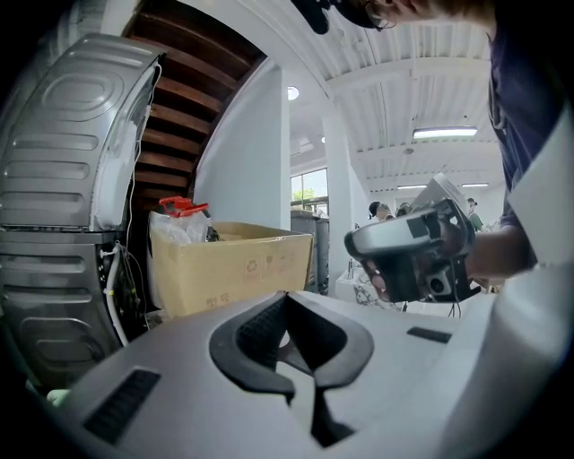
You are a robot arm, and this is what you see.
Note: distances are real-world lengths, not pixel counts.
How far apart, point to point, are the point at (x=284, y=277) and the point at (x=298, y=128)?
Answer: 98.5 inches
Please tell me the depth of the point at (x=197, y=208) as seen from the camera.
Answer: 16.3 inches
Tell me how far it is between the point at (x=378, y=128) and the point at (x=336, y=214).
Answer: 76.0 inches
